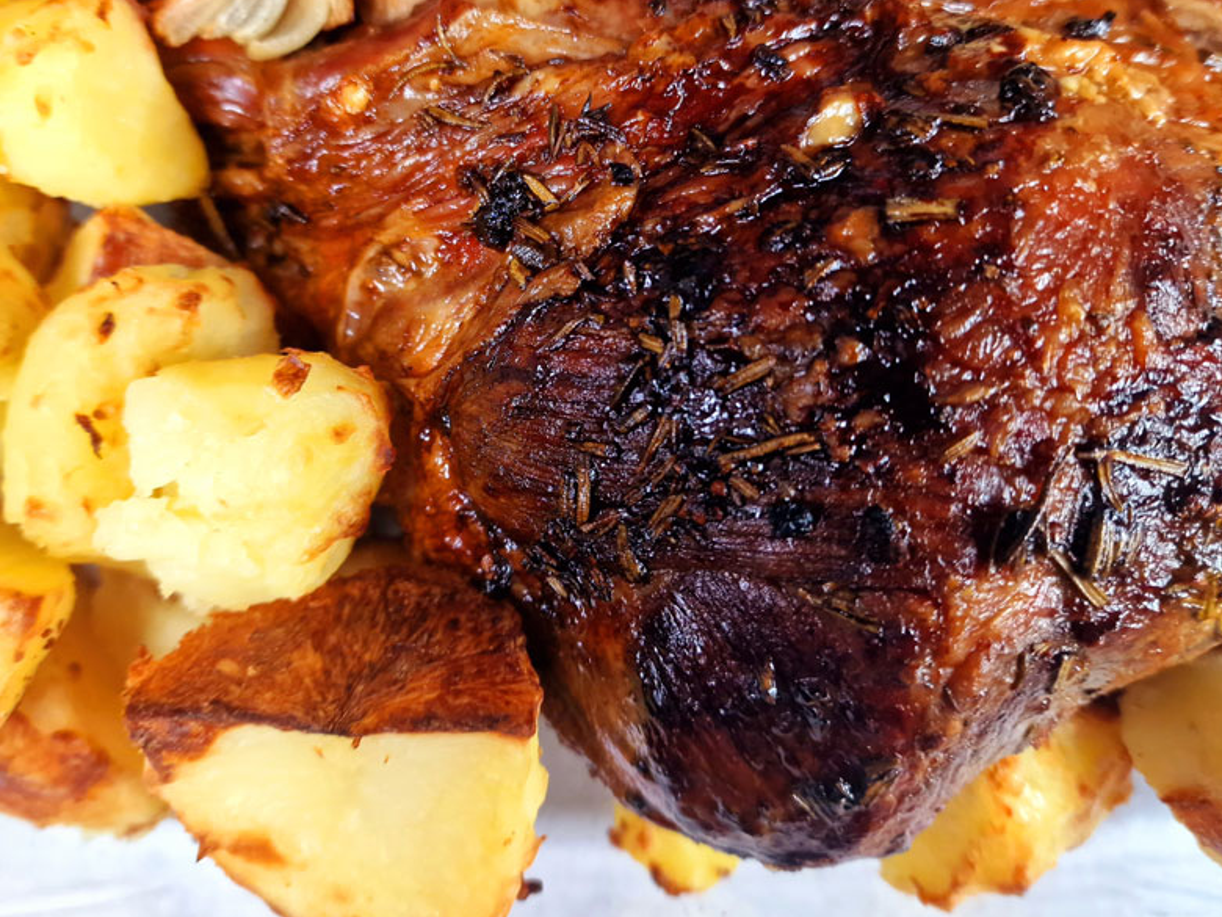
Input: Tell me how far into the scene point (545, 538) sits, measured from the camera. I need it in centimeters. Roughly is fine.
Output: Estimated at 21 cm.
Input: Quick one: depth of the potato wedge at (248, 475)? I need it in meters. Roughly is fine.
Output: About 0.20 m.
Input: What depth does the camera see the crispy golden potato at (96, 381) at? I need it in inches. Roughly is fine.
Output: Approximately 8 in.
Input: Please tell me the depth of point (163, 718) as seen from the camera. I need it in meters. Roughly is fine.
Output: Maybe 0.20 m.
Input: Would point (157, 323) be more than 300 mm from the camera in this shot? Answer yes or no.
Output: no
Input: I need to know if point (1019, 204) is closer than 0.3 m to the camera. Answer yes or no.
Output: yes
